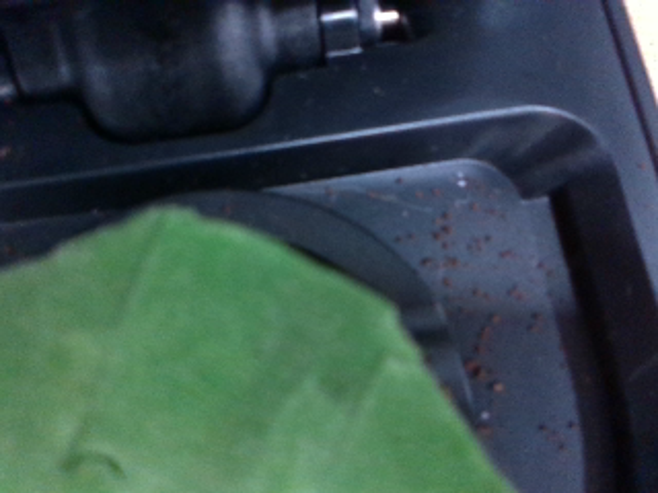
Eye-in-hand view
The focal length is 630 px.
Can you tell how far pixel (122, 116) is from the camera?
Depth: 7.6 cm.
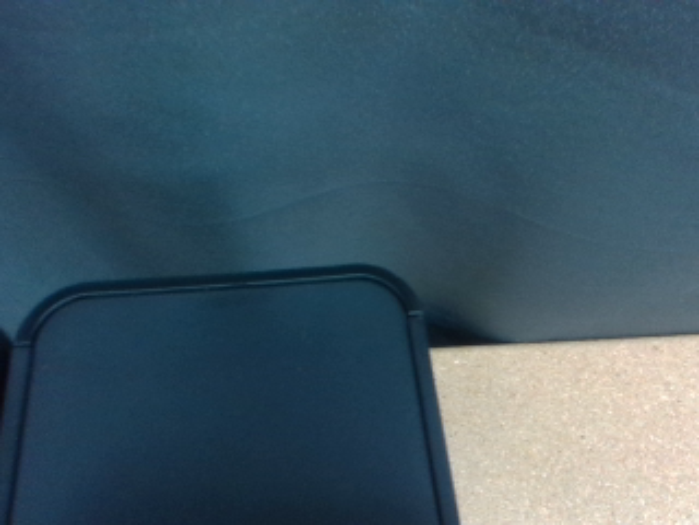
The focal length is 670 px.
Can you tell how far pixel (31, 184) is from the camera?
Depth: 33.3 cm.
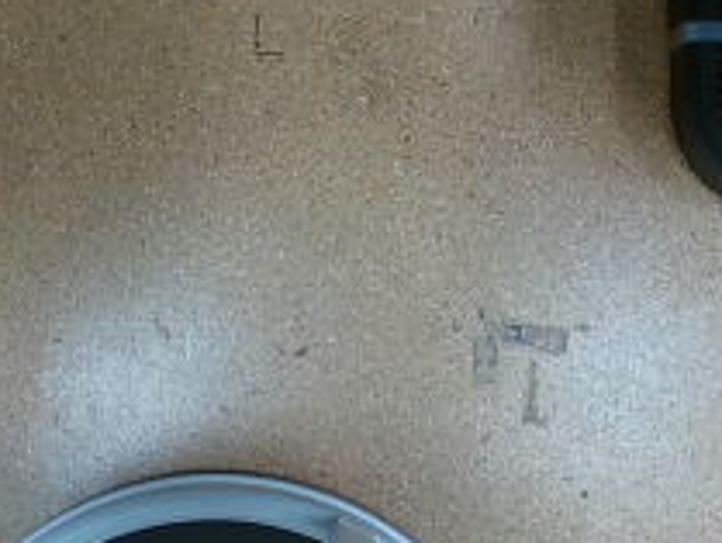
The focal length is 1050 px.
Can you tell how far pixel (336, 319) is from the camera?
Depth: 51.2 cm.
